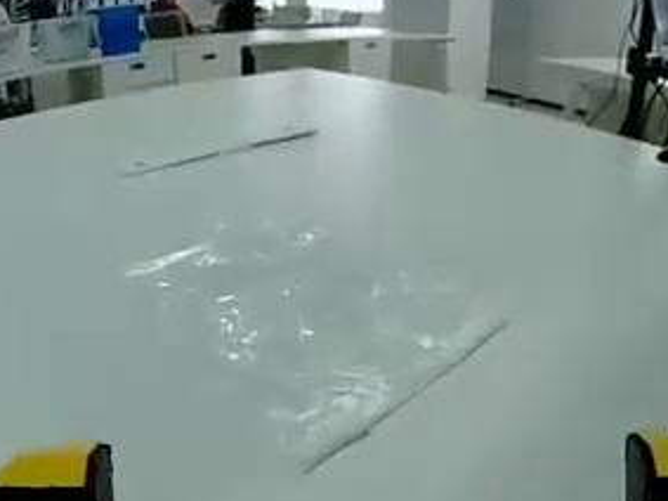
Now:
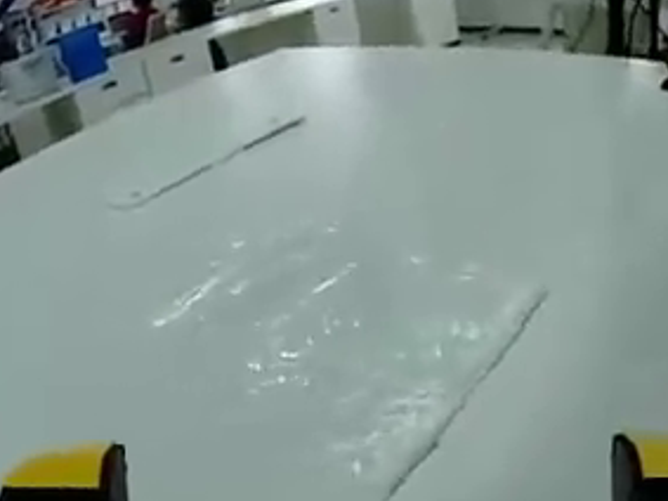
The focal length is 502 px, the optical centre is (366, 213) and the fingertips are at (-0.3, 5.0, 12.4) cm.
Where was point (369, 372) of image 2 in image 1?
[323, 357]
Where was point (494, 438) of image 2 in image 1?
[428, 437]
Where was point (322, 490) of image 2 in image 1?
[253, 454]
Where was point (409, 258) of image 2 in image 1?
[391, 269]
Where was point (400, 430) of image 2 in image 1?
[338, 413]
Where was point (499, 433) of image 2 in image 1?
[433, 434]
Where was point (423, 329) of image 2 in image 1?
[384, 330]
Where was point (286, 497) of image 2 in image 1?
[215, 451]
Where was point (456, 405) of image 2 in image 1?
[399, 401]
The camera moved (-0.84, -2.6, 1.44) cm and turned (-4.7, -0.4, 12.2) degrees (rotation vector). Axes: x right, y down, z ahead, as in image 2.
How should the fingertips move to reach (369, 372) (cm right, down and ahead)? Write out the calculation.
Same point in image 1: (323, 357)
Lens distortion: small
Corrected for the turn = (323, 357) rotated by (4.7, 0.4, -12.2) degrees = (354, 319)
Parallax in y = 319 - 372 = -53 px
Pixels from centre = 319 - 213 = 106 px
Depth = (focal length * move down - pixels from centre * move ahead) / parallax = (502 * (-2.6) - 106 * 1.44) / (-53) = (-1305.2 - 152.64) / (-53) = -1457.84 / (-53) = 27.5 cm
Right of the camera: about 0.2 cm
Down from the camera: about 9.0 cm
Offset = (right, down, depth) - fingertips = (0.2, 9.0, 27.5) - (-0.3, 5.0, 12.4) = (0.5, 4.0, 15.1) cm
Is that point where the fingertips would close? no
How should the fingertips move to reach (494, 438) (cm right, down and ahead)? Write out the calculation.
Same point in image 1: (428, 437)
Lens distortion: too large to triangulate
Depth: about 21.5 cm
Right of the camera: about 6.1 cm
Down from the camera: about 10.6 cm
Offset = (right, down, depth) - fingertips = (6.1, 10.6, 21.5) - (-0.3, 5.0, 12.4) = (6.4, 5.6, 9.1) cm
Is that point where the fingertips would close? no
